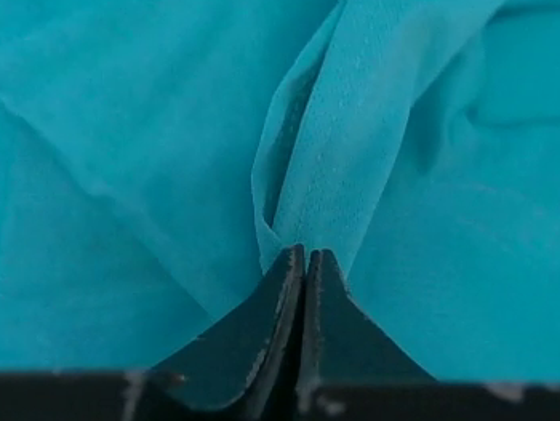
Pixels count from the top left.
| closer one (point (239,367), the teal cloth @ (356,103)) | Point (239,367). |
| camera range to point (90,170) | 199 millimetres. |
| point (287,112) depth (from camera) | 196 millimetres. |
| point (140,365) observed depth | 206 millimetres. |
| point (544,240) camera depth | 227 millimetres. |
